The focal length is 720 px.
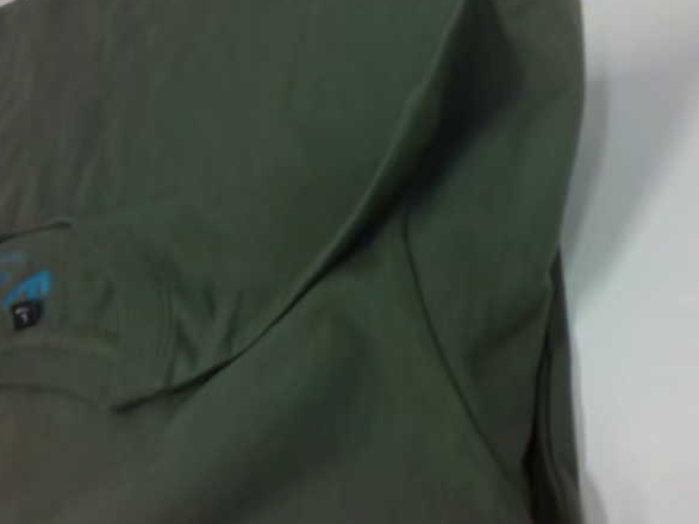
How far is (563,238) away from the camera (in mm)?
265

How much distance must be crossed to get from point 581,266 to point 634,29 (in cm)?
10.8

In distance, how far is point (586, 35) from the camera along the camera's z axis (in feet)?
0.998

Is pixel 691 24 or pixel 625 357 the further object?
pixel 691 24

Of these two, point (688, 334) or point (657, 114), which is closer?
point (688, 334)

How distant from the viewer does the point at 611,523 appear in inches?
8.46

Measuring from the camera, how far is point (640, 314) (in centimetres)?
24.1

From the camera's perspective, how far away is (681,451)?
0.710ft

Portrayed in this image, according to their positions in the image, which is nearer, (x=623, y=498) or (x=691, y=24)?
(x=623, y=498)

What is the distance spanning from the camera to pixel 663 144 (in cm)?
26.5

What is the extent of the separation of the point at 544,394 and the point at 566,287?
0.043 metres

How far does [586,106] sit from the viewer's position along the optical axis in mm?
288

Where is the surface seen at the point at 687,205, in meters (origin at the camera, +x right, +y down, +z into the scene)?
(0.117, -0.019, 0.251)

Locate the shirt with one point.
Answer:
(263, 284)

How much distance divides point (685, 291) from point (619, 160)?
58mm

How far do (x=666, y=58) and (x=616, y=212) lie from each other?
0.228 feet

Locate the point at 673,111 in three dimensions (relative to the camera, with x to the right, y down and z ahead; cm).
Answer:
(12.0, -5.6, 27.0)

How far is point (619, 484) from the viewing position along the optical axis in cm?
21.9
